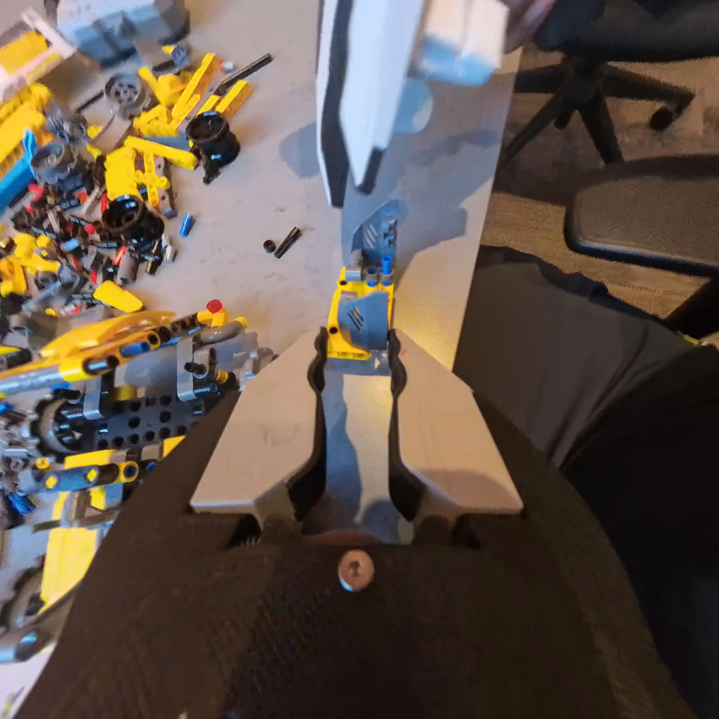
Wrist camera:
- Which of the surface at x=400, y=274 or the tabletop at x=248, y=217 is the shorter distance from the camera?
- the surface at x=400, y=274
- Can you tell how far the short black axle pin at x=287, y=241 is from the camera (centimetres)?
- approximately 19.7 centimetres
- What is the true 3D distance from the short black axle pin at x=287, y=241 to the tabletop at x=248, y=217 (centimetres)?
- approximately 4.2 centimetres
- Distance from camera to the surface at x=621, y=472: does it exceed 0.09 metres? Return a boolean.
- true
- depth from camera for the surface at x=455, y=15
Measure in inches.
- approximately 4.1 inches
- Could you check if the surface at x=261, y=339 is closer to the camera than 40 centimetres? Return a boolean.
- true
